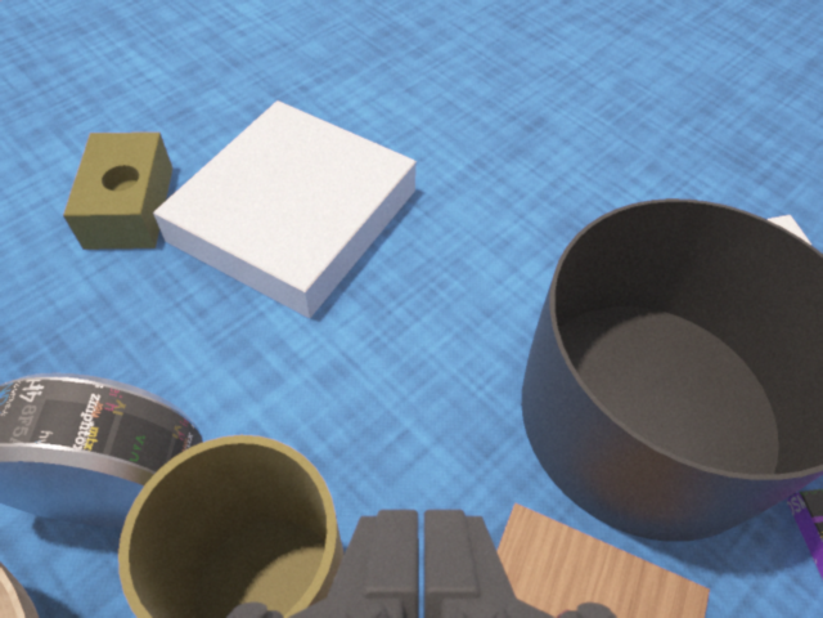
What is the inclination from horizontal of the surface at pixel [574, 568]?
0°

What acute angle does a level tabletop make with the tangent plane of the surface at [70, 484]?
90°

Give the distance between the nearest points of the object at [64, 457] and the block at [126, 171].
124 mm

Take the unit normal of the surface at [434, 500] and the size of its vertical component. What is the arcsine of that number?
90°

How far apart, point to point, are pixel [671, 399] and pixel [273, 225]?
229 mm

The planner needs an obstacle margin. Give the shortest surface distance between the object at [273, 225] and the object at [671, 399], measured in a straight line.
112 mm

